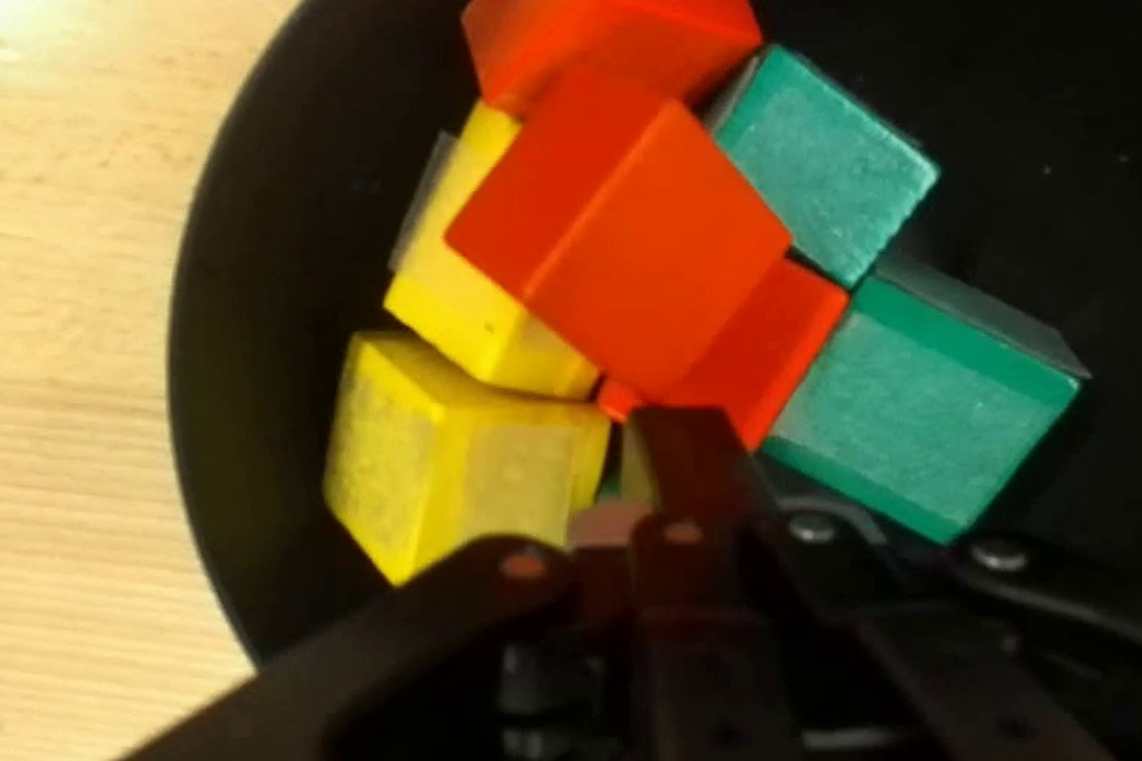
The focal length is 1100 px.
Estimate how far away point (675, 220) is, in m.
0.172
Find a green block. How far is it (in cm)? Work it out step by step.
Location: (836, 172)
Edge pixels: (774, 210), (857, 103)
Apparent span = √((857 − 774)² + (210 − 103)²) = 135 px
True span ≈ 2.1 cm
Depth = focal length × true span ÷ apparent span = 1100 × 2.1 ÷ 135 = 17.1 cm
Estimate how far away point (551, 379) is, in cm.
19.3
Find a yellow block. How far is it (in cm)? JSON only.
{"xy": [465, 458], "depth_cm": 18.4}
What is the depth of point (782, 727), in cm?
8.7
